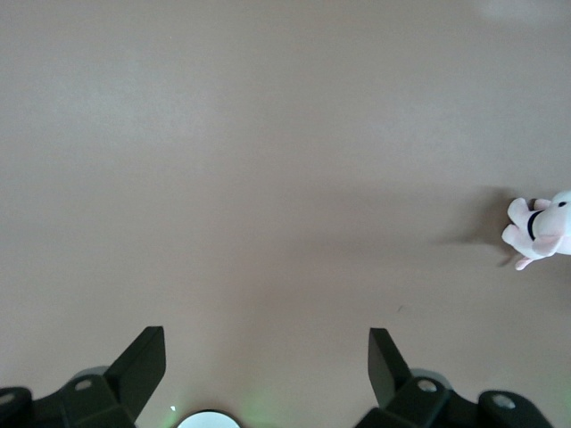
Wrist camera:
Which would the camera see as farther away: the spot at pixel column 461, row 65 or the spot at pixel column 519, row 338?
[A] the spot at pixel column 461, row 65 [B] the spot at pixel column 519, row 338
Answer:
[B] the spot at pixel column 519, row 338
From this vantage point, how far off is the spot at pixel column 201, row 216?
[A] 1191 mm [B] 643 mm [C] 4078 mm [D] 2203 mm
Answer:
[B] 643 mm
Based on this photo, what's the distance between the spot at pixel column 257, row 86 and the spot at pixel column 519, row 338?
[A] 210 mm [B] 109 mm [C] 776 mm [D] 404 mm
Answer:
[C] 776 mm
Give the depth of the spot at pixel column 37, row 380 relative to the camera.
[A] 678 mm [B] 1319 mm
Answer:
[A] 678 mm
At what distance from the camera does the spot at pixel column 188, row 140 appear?
[A] 350 mm [B] 200 mm [C] 613 mm [D] 114 mm
Answer:
[C] 613 mm
What's the distance to the spot at pixel column 128, row 322 from the camera position?
[A] 990 mm [B] 456 mm [C] 310 mm [D] 672 mm
Answer:
[D] 672 mm
Give me the depth of the spot at pixel column 257, row 86.
[A] 606 mm [B] 362 mm
Answer:
[A] 606 mm
